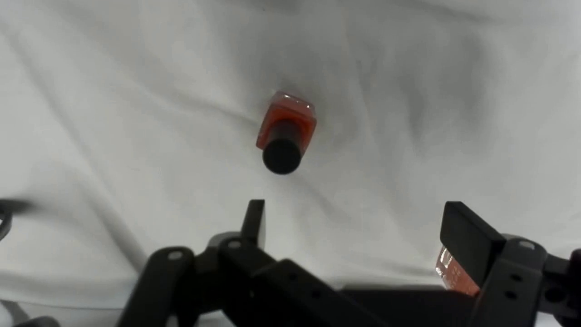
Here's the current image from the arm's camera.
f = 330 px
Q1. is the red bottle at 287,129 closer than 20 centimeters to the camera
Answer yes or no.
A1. Yes

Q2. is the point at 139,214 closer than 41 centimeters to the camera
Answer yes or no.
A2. Yes

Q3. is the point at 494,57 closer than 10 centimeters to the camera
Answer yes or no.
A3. No

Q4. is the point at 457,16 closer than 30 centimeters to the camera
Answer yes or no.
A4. Yes

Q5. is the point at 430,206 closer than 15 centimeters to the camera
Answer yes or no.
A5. No

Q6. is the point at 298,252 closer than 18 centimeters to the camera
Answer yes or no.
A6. No

